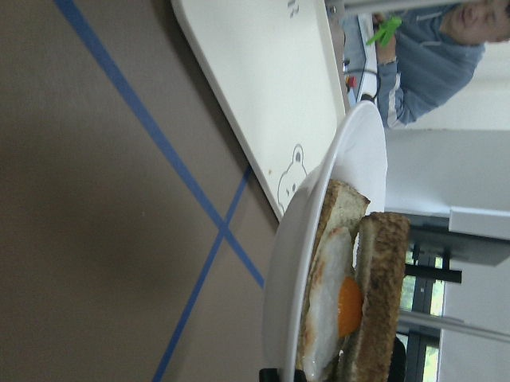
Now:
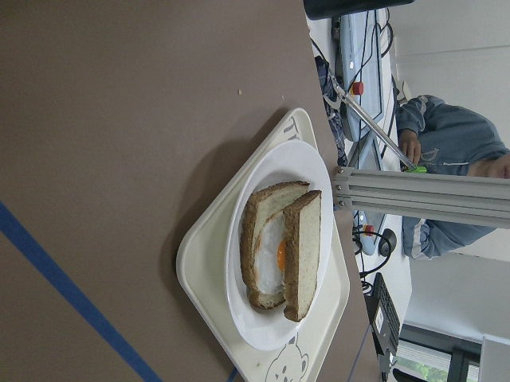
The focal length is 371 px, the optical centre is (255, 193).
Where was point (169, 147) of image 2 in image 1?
out of view
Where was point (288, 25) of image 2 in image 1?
out of view
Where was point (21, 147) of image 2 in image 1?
out of view
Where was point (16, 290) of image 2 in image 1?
out of view
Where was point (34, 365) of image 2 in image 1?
out of view
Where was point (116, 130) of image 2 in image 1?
out of view
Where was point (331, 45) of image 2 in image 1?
out of view
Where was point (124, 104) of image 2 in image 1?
out of view
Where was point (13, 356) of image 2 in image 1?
out of view
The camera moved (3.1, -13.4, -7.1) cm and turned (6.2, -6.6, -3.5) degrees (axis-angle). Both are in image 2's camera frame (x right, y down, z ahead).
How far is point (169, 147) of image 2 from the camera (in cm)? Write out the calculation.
In image 1: out of view, so can't triangulate
Depth ≈ 30.8 cm
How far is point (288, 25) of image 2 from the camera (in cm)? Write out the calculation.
In image 1: out of view, so can't triangulate
Depth ≈ 44.5 cm
